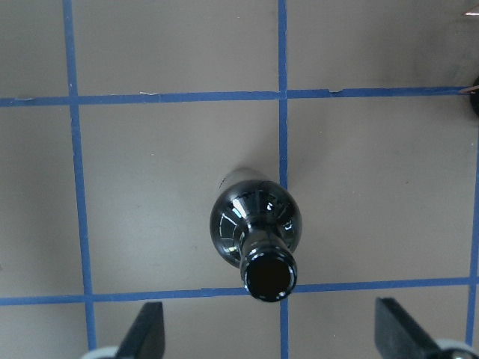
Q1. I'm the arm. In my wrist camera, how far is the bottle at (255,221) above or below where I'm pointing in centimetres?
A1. up: 2.3

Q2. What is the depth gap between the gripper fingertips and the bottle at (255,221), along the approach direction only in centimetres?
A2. 7.9

